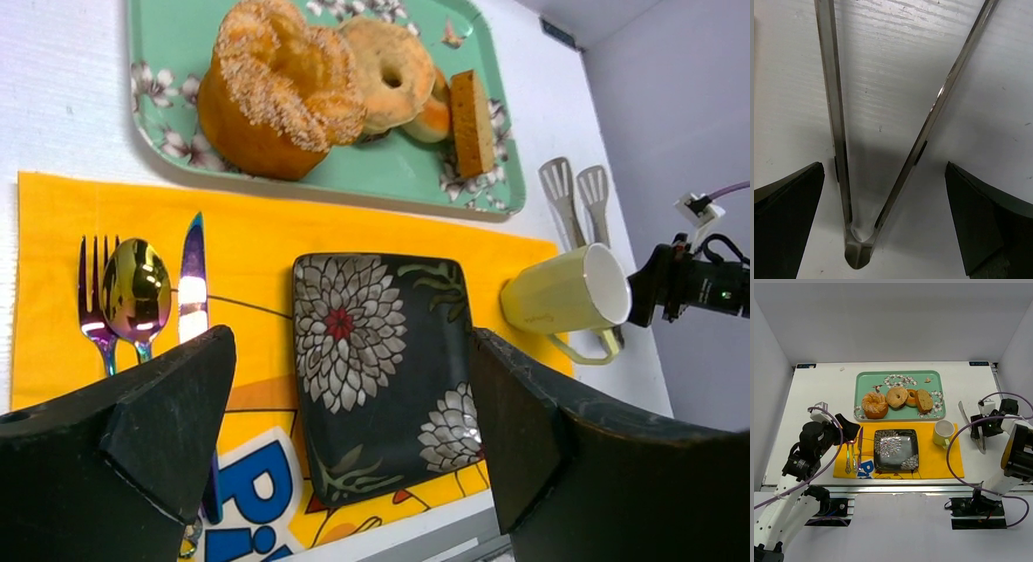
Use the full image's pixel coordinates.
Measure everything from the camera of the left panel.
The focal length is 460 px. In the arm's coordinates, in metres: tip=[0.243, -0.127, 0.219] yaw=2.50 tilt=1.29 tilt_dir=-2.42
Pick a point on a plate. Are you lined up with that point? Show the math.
Plate: pixel (375, 351)
Spot straight below the gripper: (181, 391)
Offset right in the image ≈ 0.156 m
Offset up in the image ≈ 0.044 m
Image right, in the arm's axes = (cos(yaw), sin(yaw)) = (cos(2.50), sin(2.50)) = (-0.801, 0.598)
Image up, in the arm's axes = (-sin(yaw), cos(yaw)) = (-0.598, -0.801)
Move = offset right * image right + offset up * image up = 0.156 * (-0.801, 0.598) + 0.044 * (-0.598, -0.801) = (-0.151, 0.058) m
Goal = tip + move = (0.243, -0.127) + (-0.151, 0.058) = (0.092, -0.069) m
Distance to move = sqrt((-0.151)^2 + 0.058^2) = 0.162 m
Lined up (within 0.02 m)? 0.162 >= 0.02, so no
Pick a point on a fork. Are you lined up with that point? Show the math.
Fork: pixel (92, 304)
Spot straight below the gripper: (181, 391)
Offset right in the image ≈ -0.062 m
Offset up in the image ≈ 0.049 m
Image right, in the arm's axes = (cos(yaw), sin(yaw)) = (cos(2.50), sin(2.50)) = (-0.801, 0.598)
Image up, in the arm's axes = (-sin(yaw), cos(yaw)) = (-0.598, -0.801)
Move = offset right * image right + offset up * image up = -0.062 * (-0.801, 0.598) + 0.049 * (-0.598, -0.801) = (0.020, -0.076) m
Goal = tip + move = (0.243, -0.127) + (0.020, -0.076) = (0.263, -0.203) m
Distance to move = sqrt(0.020^2 + (-0.076)^2) = 0.079 m
Lined up (within 0.02 m)? 0.079 >= 0.02, so no
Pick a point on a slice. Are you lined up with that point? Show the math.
Slice: pixel (472, 117)
Spot straight below the gripper: (181, 391)
Offset right in the image ≈ 0.233 m
Offset up in the image ≈ 0.286 m
Image right, in the arm's axes = (cos(yaw), sin(yaw)) = (cos(2.50), sin(2.50)) = (-0.801, 0.598)
Image up, in the arm's axes = (-sin(yaw), cos(yaw)) = (-0.598, -0.801)
Move = offset right * image right + offset up * image up = 0.233 * (-0.801, 0.598) + 0.286 * (-0.598, -0.801) = (-0.358, -0.090) m
Goal = tip + move = (0.243, -0.127) + (-0.358, -0.090) = (-0.115, -0.217) m
Distance to move = sqrt((-0.358)^2 + (-0.090)^2) = 0.369 m
Lined up (within 0.02 m)? 0.369 >= 0.02, so no
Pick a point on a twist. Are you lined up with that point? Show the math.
Twist: pixel (275, 94)
Spot straight below the gripper: (181, 391)
Offset right in the image ≈ 0.016 m
Offset up in the image ≈ 0.196 m
Image right, in the arm's axes = (cos(yaw), sin(yaw)) = (cos(2.50), sin(2.50)) = (-0.801, 0.598)
Image up, in the arm's axes = (-sin(yaw), cos(yaw)) = (-0.598, -0.801)
Move = offset right * image right + offset up * image up = 0.016 * (-0.801, 0.598) + 0.196 * (-0.598, -0.801) = (-0.130, -0.147) m
Goal = tip + move = (0.243, -0.127) + (-0.130, -0.147) = (0.113, -0.274) m
Distance to move = sqrt((-0.130)^2 + (-0.147)^2) = 0.196 m
Lined up (within 0.02 m)? 0.196 >= 0.02, so no
